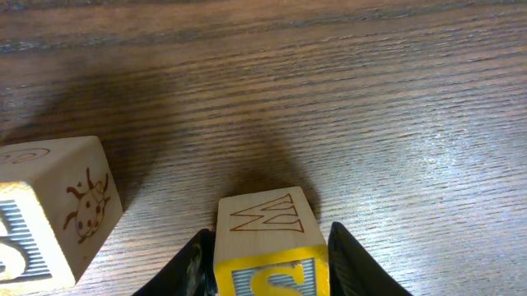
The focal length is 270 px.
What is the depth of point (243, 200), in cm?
9.3
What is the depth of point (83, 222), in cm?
7.1
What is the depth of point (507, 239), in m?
0.115
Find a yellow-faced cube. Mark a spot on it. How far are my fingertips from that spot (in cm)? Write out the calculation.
Where the fingertips would meet: at (261, 243), depth ≈ 9.5 cm
Yellow-faced cube: at (269, 249), depth ≈ 7.4 cm
Forward = object depth − fingertip depth = 7.4 − 9.5 = -2.1 cm
Right of the fingertips ≈ 0.2 cm
Down from the fingertips ≈ -0.6 cm
Total distance = √(forward² + right² + down²) = √((-2.1)² + 0.2² + (-0.6)²) = 2.2 cm
